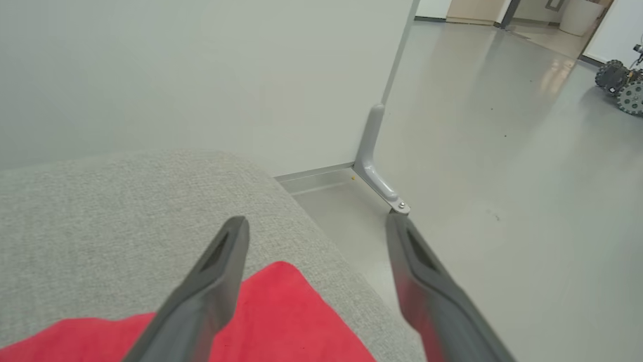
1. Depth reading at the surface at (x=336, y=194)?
966 mm
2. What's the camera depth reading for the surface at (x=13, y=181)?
254 mm
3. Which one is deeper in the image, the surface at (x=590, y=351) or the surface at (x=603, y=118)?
the surface at (x=603, y=118)
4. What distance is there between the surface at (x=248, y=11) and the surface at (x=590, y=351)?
984 mm
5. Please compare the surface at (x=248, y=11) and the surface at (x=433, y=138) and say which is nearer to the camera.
the surface at (x=248, y=11)
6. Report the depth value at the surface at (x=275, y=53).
638 mm
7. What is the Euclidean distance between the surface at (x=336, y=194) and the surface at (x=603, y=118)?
1952 mm
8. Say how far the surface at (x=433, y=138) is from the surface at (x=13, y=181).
1365 mm
